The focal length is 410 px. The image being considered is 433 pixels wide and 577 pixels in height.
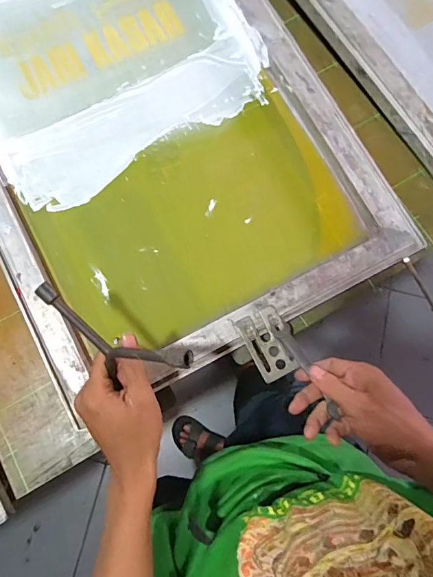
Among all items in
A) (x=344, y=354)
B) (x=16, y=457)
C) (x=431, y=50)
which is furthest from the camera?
(x=344, y=354)

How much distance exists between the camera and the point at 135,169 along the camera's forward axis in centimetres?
56.0

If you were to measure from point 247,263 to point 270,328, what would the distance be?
9.5 cm

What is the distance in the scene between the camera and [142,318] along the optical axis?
52.5 centimetres

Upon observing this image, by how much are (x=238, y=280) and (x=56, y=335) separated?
0.778 ft

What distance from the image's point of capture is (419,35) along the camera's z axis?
0.631 m

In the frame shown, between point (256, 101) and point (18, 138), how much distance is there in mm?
342

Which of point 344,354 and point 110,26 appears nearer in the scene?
point 110,26

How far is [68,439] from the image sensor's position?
494 mm

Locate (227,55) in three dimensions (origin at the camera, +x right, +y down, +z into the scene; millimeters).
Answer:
(14, -347, 609)

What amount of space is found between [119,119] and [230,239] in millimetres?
235

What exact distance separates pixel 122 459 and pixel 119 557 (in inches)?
3.11

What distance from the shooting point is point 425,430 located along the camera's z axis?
407mm

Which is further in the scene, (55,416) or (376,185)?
(376,185)

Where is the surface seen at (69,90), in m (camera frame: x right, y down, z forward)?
(-0.214, -0.287, 0.579)

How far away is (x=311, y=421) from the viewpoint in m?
0.458

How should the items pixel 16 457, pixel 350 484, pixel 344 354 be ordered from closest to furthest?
pixel 350 484 → pixel 16 457 → pixel 344 354

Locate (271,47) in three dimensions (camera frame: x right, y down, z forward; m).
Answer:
(0.076, -0.344, 0.590)

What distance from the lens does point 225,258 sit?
54.7 centimetres

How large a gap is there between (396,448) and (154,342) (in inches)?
11.24

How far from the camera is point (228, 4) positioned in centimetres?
60.8

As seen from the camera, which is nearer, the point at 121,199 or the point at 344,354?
the point at 121,199

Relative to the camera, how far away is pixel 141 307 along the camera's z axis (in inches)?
20.75
